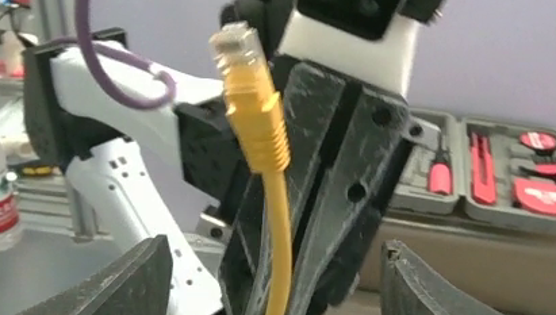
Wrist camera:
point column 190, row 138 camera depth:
39.4 centimetres
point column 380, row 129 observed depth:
23.6 centimetres
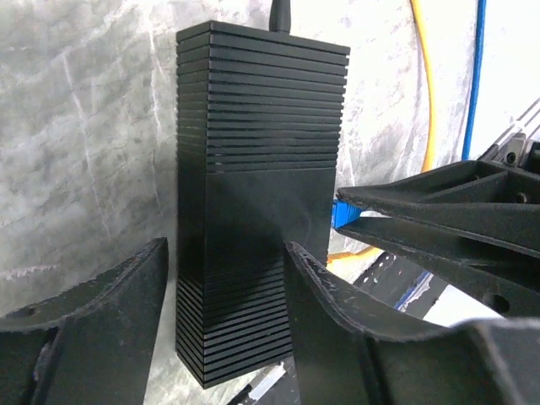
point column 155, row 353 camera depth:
15.9 centimetres
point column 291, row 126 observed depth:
14.5 centimetres
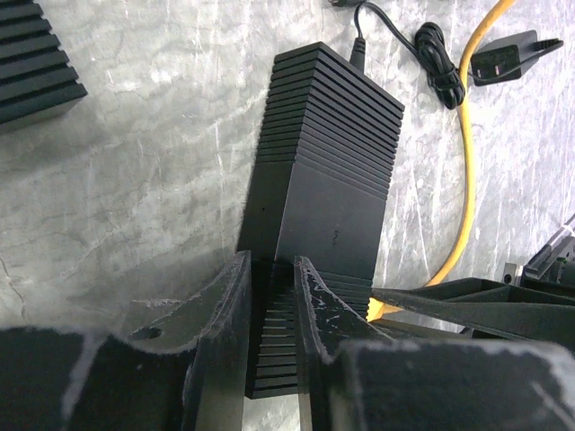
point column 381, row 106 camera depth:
18.8 centimetres
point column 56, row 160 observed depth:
11.9 centimetres
